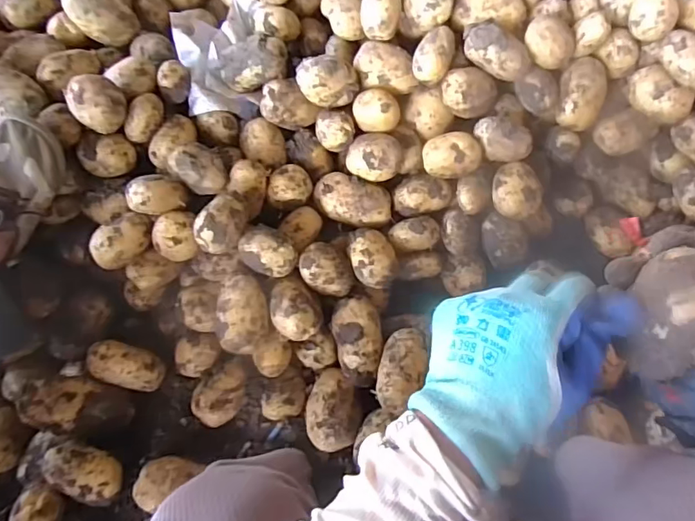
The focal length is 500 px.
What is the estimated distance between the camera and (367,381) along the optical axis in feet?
2.417

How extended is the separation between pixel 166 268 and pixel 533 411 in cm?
64.7

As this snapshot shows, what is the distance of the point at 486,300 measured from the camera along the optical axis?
29.2cm

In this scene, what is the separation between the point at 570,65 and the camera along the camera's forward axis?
2.516ft

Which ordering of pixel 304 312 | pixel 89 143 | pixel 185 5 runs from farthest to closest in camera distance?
pixel 185 5, pixel 89 143, pixel 304 312

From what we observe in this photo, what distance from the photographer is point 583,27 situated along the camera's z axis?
72.4 cm

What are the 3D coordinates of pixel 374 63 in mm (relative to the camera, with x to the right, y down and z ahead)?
(43, -310, 781)

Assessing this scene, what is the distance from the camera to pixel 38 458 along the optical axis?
77.0cm

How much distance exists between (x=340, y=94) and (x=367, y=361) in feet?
1.337

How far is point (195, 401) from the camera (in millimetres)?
794

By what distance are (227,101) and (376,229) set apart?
1.066 ft

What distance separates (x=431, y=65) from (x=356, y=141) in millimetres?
163

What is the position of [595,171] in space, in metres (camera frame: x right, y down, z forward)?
(0.422, -0.151, 0.815)

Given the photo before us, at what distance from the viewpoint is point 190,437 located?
77.9 centimetres

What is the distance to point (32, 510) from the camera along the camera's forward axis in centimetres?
72.5

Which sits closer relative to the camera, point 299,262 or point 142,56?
point 299,262

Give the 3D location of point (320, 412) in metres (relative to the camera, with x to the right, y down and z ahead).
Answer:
(-0.037, 0.223, 0.751)

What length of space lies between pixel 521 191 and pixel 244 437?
56.6 centimetres

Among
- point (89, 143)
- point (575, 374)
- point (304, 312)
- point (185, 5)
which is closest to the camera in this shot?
point (575, 374)

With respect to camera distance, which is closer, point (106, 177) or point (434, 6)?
point (434, 6)

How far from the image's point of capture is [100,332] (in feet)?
2.748

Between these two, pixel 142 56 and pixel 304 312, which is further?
pixel 142 56

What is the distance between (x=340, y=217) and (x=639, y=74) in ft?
1.720
